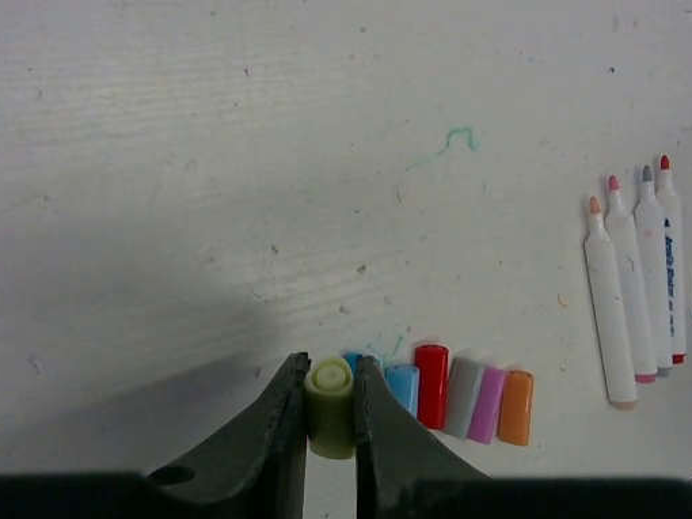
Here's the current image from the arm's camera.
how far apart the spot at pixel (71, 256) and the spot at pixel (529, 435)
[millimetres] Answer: 202 millimeters
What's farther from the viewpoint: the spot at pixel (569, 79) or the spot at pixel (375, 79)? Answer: the spot at pixel (569, 79)
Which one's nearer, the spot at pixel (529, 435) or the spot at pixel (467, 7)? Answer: the spot at pixel (467, 7)
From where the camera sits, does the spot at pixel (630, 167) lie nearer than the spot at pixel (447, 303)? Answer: no
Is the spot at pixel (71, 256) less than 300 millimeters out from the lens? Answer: yes
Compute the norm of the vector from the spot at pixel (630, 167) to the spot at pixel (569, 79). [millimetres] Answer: 60 millimeters
